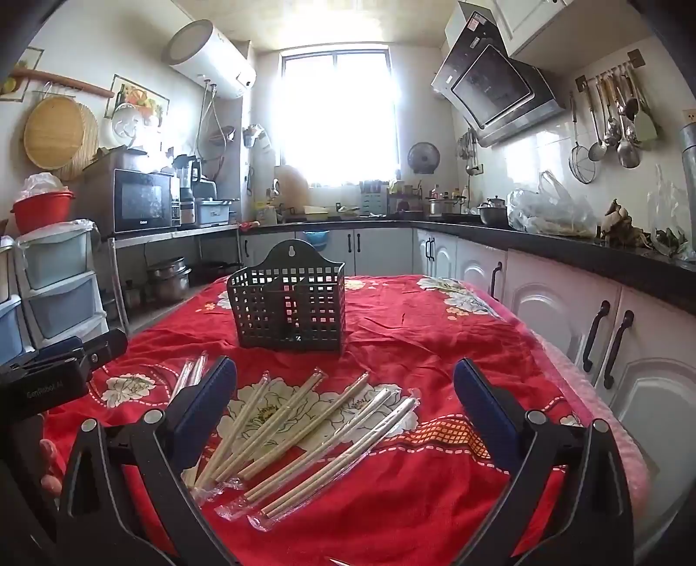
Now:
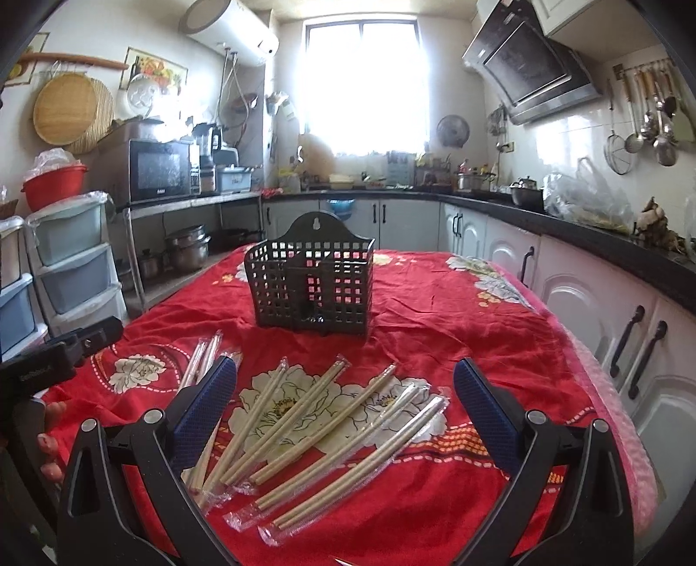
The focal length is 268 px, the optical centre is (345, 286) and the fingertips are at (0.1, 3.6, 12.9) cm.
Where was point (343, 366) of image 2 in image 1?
[320, 377]
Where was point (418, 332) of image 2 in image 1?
[389, 345]
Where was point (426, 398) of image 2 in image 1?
[398, 400]
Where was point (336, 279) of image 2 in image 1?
[310, 301]
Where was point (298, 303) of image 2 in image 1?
[277, 325]
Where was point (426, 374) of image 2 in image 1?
[397, 380]
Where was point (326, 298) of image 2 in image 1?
[303, 318]
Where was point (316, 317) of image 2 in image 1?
[294, 336]
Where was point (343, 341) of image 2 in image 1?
[320, 357]
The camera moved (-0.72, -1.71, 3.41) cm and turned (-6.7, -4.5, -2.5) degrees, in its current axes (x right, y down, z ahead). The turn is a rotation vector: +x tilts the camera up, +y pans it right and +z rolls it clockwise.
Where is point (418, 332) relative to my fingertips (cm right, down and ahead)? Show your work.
Match in image 1: (389, 345)
Lens distortion: small
With the camera's turn undone = (389, 345) rotated by (6.7, 4.5, 2.5) degrees = (408, 316)
Disparity in y = 316 - 332 = -16 px
Pixels from centre = 316 - 286 = 30 px
Depth = (focal length * move down - pixels from centre * move ahead) / disparity = (268 * (-1.71) - 30 * 3.41) / (-16) = (-458.28 - 102.3) / (-16) = -560.58 / (-16) = 35.0 cm
Right of the camera ~ 9.8 cm
Down from the camera ~ 6.2 cm
From the fingertips = (right, down, depth) - fingertips = (9.8, 6.2, 35.0) - (0.1, 3.6, 12.9) = (9.7, 2.6, 22.1) cm
If I closed now, would that point be between the fingertips? no
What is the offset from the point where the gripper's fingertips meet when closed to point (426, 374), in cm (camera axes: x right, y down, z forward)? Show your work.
Match in image 1: (397, 380)
Lens distortion: small
With the camera's turn undone = (397, 380) rotated by (6.7, 4.5, 2.5) degrees = (414, 350)
Disparity in y = 350 - 374 = -24 px
Pixels from centre = 350 - 286 = 64 px
Depth = (focal length * move down - pixels from centre * move ahead) / disparity = (268 * (-1.71) - 64 * 3.41) / (-24) = (-458.28 - 218.24) / (-24) = -676.52 / (-24) = 28.2 cm
Right of the camera ~ 9.1 cm
Down from the camera ~ 9.9 cm
From the fingertips = (right, down, depth) - fingertips = (9.1, 9.9, 28.2) - (0.1, 3.6, 12.9) = (9.0, 6.3, 15.3) cm
If I closed now, would that point be between the fingertips? no
